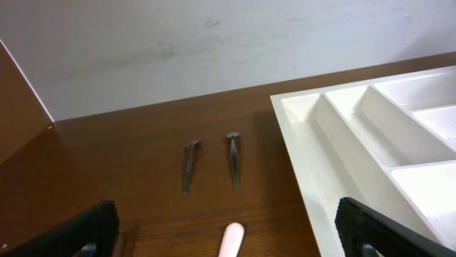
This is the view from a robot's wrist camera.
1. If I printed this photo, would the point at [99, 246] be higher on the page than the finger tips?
no
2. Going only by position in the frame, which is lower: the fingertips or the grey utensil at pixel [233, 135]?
the fingertips
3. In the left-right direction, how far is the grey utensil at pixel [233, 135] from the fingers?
right by 8 mm
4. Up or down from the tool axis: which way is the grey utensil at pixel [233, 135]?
down
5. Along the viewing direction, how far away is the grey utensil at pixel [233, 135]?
431 mm
